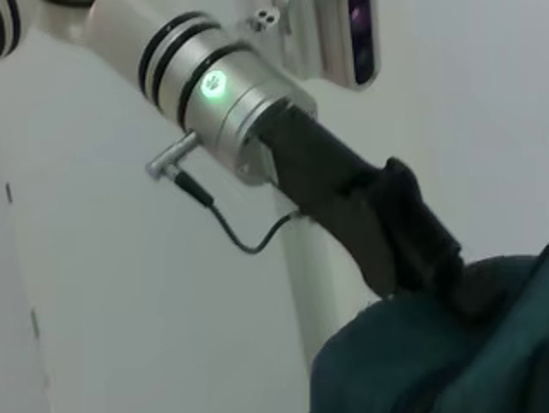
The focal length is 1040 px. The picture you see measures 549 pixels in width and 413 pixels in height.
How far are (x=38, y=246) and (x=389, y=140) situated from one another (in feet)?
1.992

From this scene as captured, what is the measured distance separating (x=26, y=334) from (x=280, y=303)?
0.374m

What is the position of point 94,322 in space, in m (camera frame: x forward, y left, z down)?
(1.524, 0.265, 0.170)

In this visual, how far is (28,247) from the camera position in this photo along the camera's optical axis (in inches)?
59.37

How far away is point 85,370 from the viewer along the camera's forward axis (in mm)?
1523

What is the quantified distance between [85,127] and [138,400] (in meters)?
0.406

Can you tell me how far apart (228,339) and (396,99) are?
561 mm

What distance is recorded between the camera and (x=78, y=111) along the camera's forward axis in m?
1.502

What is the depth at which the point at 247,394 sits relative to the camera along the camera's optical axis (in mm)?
1541

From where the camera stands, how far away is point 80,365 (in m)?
1.522

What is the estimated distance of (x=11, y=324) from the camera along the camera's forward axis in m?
1.506

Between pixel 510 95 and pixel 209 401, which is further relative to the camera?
pixel 209 401

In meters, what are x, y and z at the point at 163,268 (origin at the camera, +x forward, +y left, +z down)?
(1.531, 0.164, 0.091)

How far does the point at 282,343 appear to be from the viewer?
1.550m

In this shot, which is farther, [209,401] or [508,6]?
[209,401]

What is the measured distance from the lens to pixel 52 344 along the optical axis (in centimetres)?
151.7

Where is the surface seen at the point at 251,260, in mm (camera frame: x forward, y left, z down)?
(1549, 35, 79)

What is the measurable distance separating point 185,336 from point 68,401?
0.645 feet

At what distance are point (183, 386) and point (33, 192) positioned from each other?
35.7 cm

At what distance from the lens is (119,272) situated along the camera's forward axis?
1525 mm
